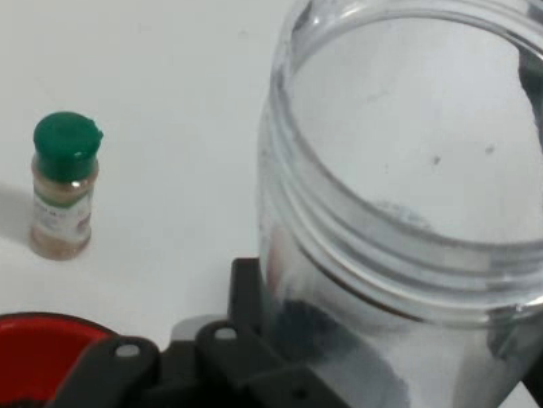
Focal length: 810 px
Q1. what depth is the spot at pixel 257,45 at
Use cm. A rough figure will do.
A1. It's about 69 cm away.

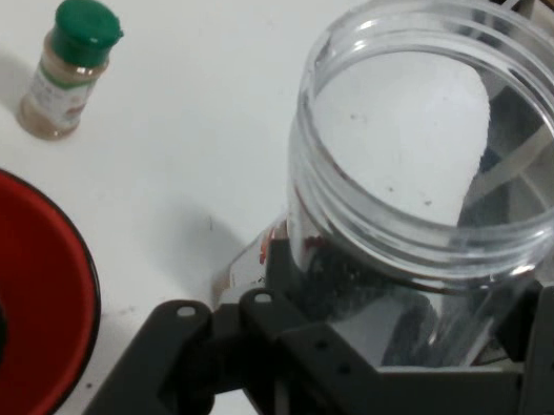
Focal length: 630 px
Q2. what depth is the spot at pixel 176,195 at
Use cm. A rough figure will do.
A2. It's about 46 cm away.

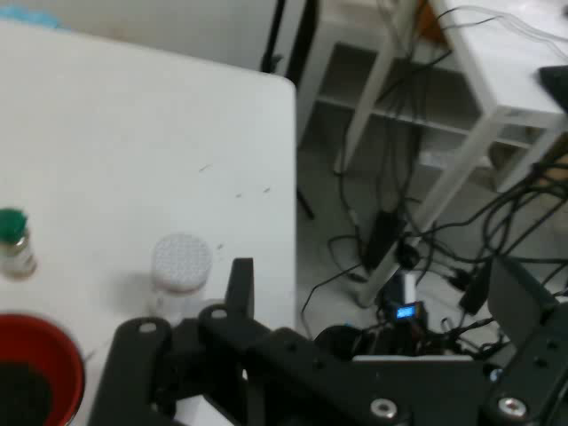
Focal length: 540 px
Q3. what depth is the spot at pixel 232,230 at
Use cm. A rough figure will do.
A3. It's about 76 cm away.

